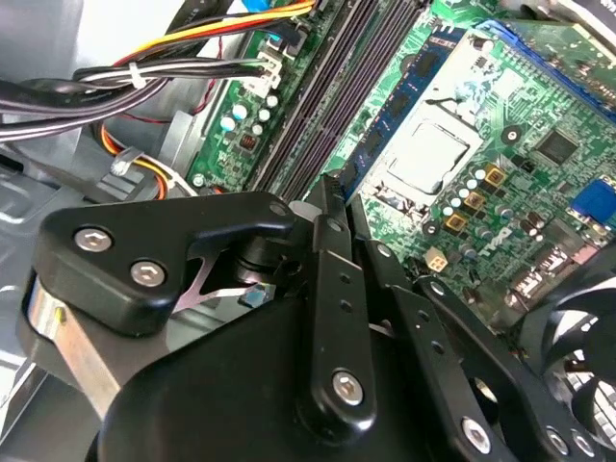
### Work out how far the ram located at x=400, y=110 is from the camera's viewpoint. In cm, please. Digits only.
15

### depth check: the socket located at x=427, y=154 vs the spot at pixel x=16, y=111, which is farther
socket located at x=427, y=154

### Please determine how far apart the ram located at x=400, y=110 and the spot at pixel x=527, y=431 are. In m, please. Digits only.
0.12

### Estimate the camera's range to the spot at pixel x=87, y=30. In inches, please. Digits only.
8

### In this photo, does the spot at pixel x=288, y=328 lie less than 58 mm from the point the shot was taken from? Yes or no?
no

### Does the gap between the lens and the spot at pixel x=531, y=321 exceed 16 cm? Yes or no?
yes

